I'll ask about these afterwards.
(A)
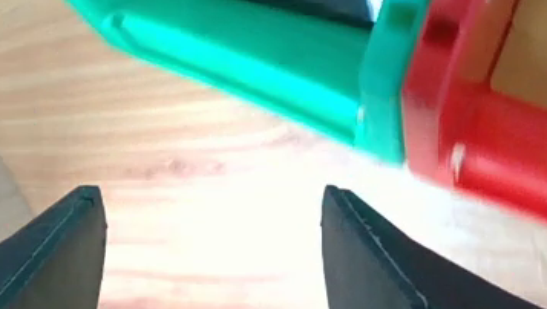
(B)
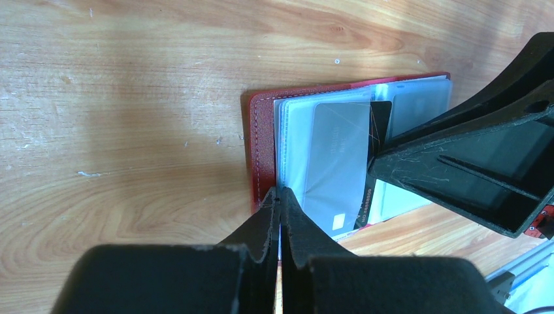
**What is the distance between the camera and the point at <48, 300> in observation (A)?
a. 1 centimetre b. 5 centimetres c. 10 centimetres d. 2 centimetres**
c

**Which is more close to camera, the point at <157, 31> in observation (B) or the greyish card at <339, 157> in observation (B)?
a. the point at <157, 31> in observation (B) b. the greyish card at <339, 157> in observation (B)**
a

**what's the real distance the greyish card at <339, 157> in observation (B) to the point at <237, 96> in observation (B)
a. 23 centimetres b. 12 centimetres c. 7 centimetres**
c

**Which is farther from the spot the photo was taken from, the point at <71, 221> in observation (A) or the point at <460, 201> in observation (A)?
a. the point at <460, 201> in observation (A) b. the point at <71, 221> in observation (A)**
a

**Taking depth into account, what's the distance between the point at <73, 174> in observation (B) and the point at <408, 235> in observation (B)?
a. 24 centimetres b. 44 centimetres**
a

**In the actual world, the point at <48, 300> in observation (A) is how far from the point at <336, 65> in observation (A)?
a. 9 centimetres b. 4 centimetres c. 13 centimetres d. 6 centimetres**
c

